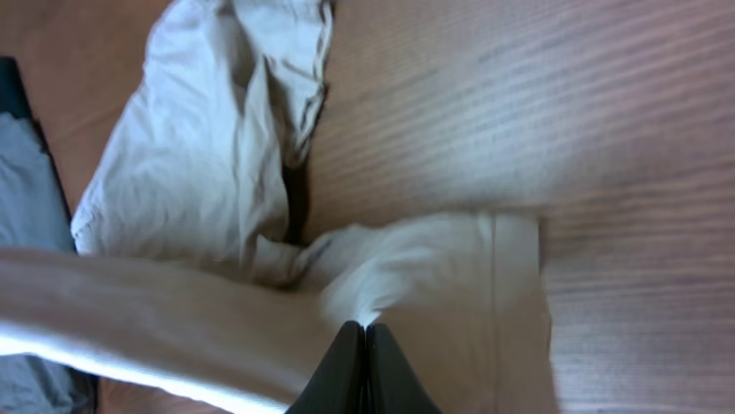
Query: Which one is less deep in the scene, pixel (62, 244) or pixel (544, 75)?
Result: Pixel (544, 75).
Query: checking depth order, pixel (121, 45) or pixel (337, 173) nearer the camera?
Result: Pixel (337, 173).
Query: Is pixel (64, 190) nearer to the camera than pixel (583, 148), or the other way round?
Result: Pixel (583, 148).
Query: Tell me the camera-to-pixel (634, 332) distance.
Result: 27.0 cm.
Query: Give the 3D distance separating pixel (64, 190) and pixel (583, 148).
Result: 67.9 cm.
